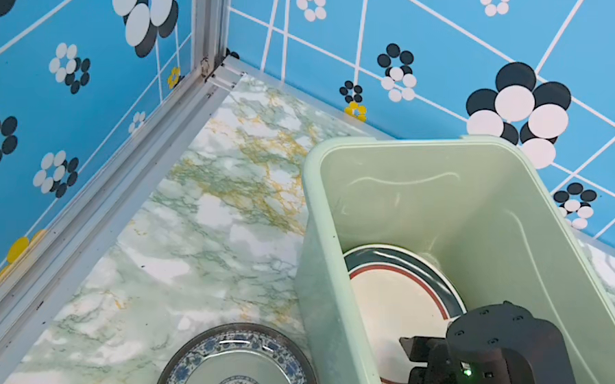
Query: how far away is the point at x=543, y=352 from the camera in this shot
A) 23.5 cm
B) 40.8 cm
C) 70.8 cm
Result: A
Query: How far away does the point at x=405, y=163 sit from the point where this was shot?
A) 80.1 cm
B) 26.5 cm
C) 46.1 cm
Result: C
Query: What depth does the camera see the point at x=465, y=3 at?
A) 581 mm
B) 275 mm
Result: A
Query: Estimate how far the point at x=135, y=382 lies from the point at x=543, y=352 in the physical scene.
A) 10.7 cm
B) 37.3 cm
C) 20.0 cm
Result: B
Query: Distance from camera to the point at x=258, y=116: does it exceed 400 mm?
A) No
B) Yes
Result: B
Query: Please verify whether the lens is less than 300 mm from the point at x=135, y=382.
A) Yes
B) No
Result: B
